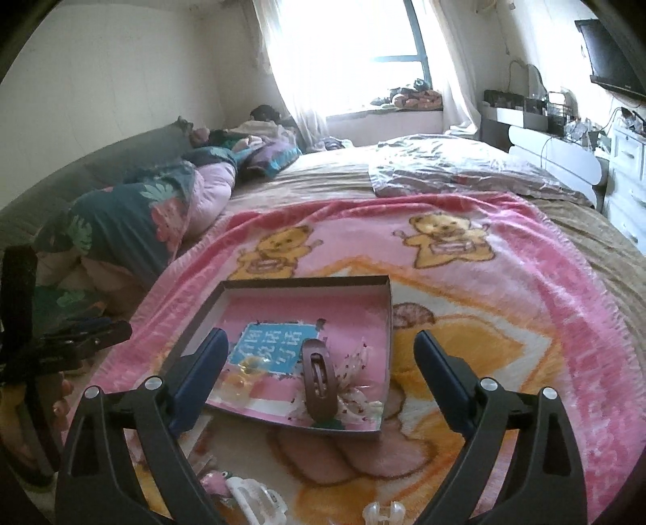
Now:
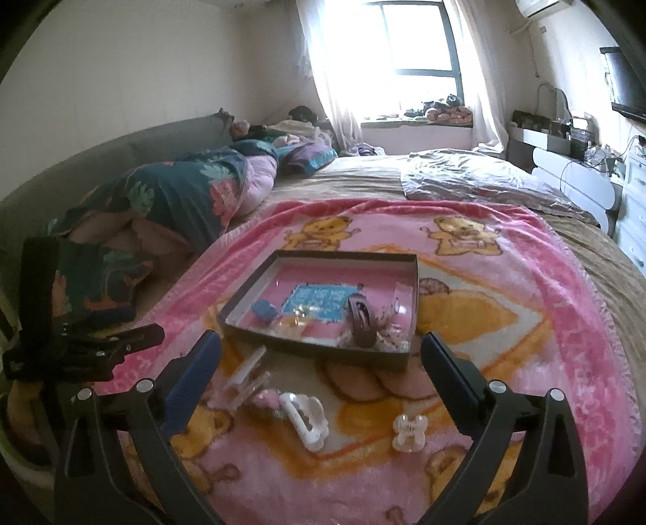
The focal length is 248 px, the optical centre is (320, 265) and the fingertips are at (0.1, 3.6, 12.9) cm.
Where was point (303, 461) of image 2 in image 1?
out of view
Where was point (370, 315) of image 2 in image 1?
[329, 374]
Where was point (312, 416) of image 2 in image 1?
[264, 508]
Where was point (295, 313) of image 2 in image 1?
[241, 368]
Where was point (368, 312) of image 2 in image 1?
[325, 370]
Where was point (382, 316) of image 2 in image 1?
[345, 373]
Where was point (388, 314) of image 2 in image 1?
[353, 370]
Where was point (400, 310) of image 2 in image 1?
[370, 358]
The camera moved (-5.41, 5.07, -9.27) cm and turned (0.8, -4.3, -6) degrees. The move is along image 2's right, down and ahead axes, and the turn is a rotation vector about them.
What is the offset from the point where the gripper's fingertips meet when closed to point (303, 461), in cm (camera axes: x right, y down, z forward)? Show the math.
Same point in image 1: out of view, so can't triangulate
Depth by eye ≈ 19.8 cm
Right of the camera ≈ -1.8 cm
Down from the camera ≈ 20.4 cm
Offset = (right, down, depth) − fingertips = (-1.8, 20.4, 19.8) − (0.1, 3.6, 12.9) = (-1.9, 16.8, 6.9) cm
Between the fingers? no
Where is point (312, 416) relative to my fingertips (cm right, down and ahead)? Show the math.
Same point in image 1: (264, 508)
Lens distortion: too large to triangulate
Depth by eye ≈ 23.2 cm
Right of the camera ≈ -0.8 cm
Down from the camera ≈ 16.4 cm
Offset = (right, down, depth) − fingertips = (-0.8, 16.4, 23.2) − (0.1, 3.6, 12.9) = (-0.9, 12.8, 10.3) cm
Between the fingers? no
